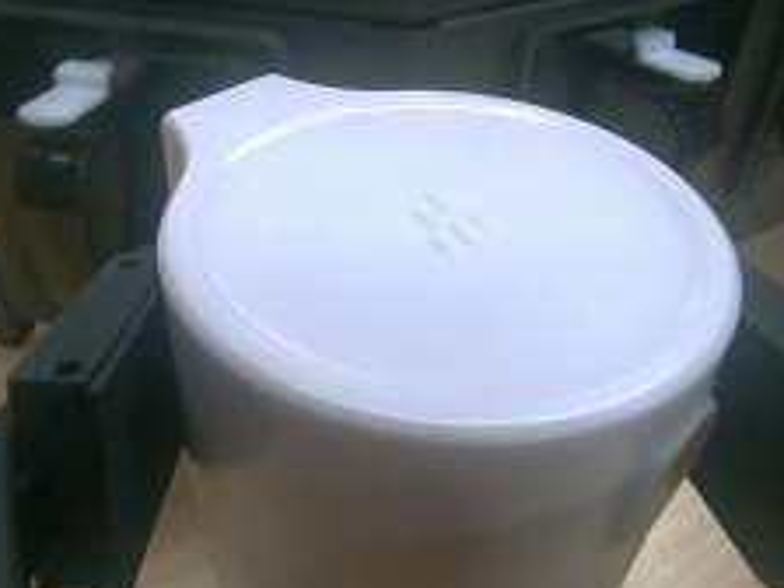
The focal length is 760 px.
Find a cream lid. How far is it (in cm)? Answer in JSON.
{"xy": [446, 264], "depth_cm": 7.8}
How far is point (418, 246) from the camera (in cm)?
8.0
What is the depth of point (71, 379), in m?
0.07
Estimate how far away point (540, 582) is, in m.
0.07
